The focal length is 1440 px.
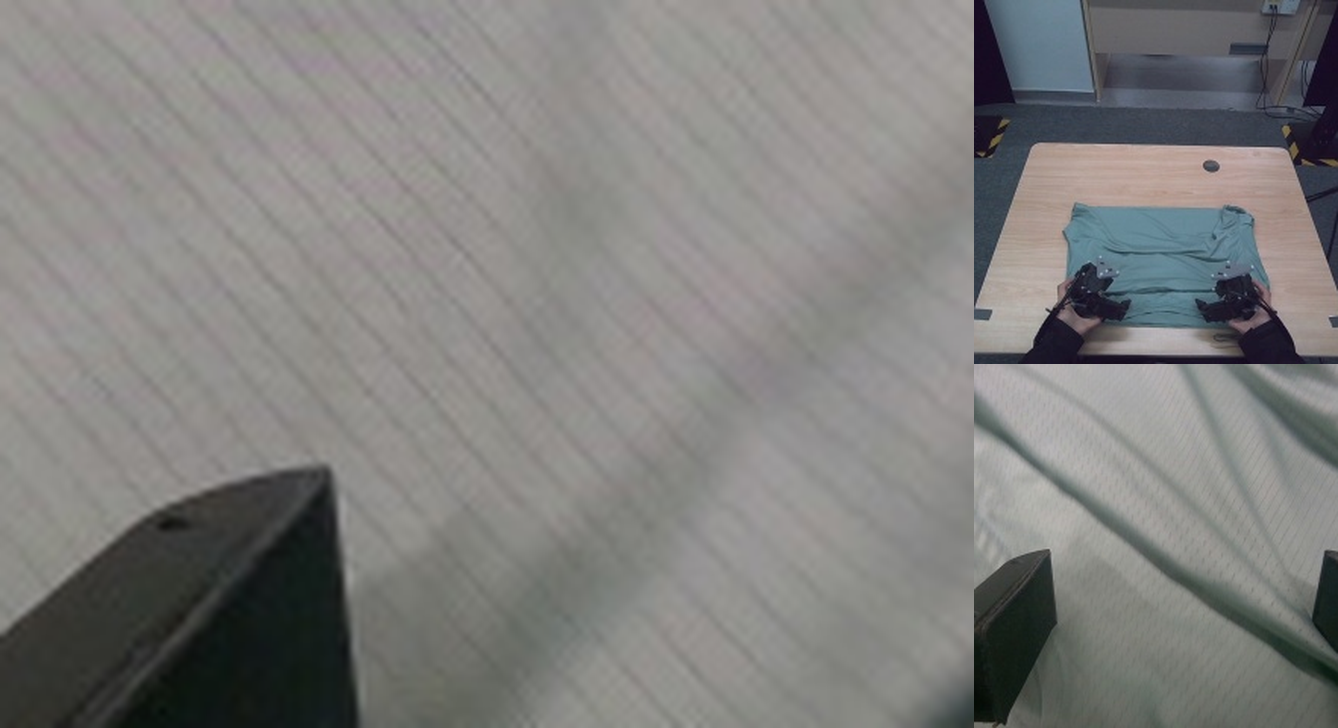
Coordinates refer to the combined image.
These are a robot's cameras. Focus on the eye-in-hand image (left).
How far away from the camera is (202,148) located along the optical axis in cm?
13.7

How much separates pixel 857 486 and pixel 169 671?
63mm

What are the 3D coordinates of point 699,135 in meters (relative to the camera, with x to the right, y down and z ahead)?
(0.019, -0.021, 0.130)

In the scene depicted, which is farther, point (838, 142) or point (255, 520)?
point (838, 142)

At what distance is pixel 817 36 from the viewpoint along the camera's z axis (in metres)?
0.132

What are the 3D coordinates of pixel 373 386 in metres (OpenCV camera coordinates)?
(-0.009, 0.002, 0.127)

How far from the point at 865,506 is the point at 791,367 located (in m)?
0.014

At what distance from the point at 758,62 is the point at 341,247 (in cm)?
4.1

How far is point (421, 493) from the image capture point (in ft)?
0.374

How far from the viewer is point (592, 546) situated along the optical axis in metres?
0.119

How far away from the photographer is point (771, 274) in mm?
125

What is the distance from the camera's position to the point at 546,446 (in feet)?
0.402

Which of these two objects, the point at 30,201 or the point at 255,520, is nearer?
the point at 255,520

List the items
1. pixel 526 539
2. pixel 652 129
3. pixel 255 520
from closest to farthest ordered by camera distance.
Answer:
pixel 255 520 < pixel 526 539 < pixel 652 129

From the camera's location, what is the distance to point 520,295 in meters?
0.128

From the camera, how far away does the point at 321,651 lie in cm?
9.1
